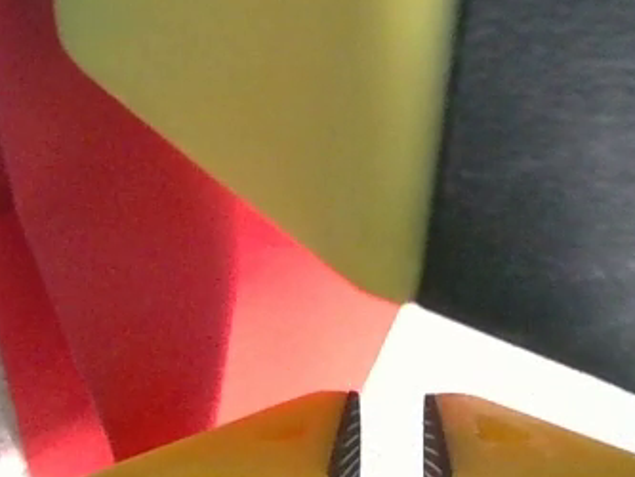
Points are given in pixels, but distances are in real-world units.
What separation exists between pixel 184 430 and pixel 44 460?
0.020 m

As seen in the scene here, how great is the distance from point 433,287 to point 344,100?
1.4 centimetres

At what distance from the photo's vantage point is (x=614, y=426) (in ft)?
0.981

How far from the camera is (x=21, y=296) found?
0.296 feet

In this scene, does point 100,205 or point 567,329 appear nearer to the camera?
point 567,329

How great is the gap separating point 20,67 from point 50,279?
25 millimetres

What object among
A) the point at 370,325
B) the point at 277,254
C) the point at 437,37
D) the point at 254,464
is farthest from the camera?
the point at 370,325

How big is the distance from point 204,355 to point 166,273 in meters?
0.016

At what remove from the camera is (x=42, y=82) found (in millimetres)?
80

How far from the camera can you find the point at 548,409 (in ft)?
0.775

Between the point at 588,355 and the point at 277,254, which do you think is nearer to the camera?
the point at 588,355

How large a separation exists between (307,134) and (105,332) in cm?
5.7

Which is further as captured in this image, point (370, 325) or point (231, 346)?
point (370, 325)

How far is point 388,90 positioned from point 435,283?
14 mm

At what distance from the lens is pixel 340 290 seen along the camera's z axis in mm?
128

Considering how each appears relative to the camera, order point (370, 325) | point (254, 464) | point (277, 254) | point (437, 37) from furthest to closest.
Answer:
point (370, 325) > point (277, 254) > point (254, 464) > point (437, 37)

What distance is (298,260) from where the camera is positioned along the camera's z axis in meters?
0.117

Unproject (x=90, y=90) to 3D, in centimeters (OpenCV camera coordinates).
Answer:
(-2.5, -1.7, 8.4)

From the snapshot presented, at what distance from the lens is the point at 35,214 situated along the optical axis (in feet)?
0.280

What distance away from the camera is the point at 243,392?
0.121 metres

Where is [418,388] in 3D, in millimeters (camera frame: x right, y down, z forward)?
(23, 33, 169)

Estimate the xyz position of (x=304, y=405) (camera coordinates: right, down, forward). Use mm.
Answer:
(-1, 18, 86)

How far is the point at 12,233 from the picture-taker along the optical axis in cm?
8.6
